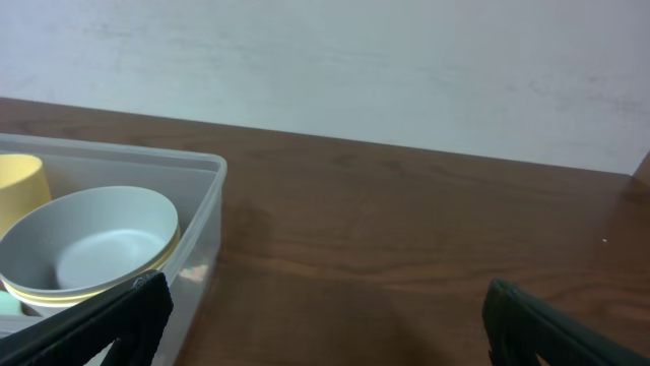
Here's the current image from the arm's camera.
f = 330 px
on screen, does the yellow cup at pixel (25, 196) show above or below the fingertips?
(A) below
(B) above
(B) above

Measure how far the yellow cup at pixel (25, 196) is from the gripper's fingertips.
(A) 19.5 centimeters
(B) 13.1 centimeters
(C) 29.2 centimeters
(C) 29.2 centimeters

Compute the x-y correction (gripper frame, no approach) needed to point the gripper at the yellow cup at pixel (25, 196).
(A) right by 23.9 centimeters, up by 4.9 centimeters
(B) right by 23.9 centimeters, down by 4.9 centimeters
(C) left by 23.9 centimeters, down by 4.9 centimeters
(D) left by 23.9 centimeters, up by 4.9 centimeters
(C) left by 23.9 centimeters, down by 4.9 centimeters

